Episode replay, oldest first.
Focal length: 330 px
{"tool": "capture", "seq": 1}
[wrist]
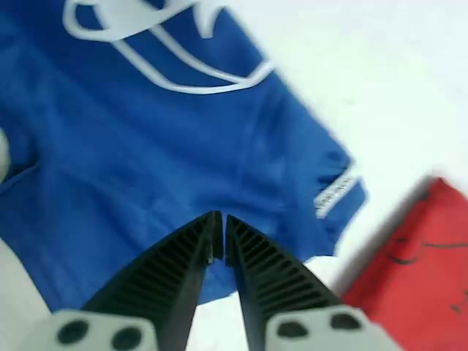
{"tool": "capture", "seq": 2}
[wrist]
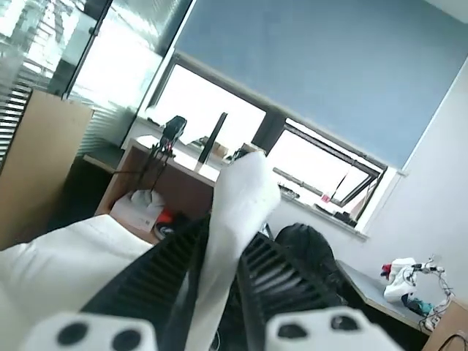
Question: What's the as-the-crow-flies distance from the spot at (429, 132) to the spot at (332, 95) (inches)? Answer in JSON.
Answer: {"answer_in": 29.3}

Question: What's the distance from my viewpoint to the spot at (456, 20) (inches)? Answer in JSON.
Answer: {"answer_in": 81.0}

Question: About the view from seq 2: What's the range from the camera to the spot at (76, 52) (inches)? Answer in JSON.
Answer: {"answer_in": 60.8}

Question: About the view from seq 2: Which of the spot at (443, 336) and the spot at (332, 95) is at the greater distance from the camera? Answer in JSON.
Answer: {"answer": "spot at (332, 95)"}

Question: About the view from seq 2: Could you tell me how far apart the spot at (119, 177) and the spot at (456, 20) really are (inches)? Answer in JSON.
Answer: {"answer_in": 87.1}

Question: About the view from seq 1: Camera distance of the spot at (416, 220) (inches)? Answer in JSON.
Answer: {"answer_in": 8.1}

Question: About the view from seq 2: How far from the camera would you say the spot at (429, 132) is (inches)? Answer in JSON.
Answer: {"answer_in": 90.0}

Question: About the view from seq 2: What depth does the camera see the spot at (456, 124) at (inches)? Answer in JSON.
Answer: {"answer_in": 89.1}

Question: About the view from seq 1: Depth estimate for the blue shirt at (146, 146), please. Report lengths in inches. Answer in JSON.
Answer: {"answer_in": 7.4}

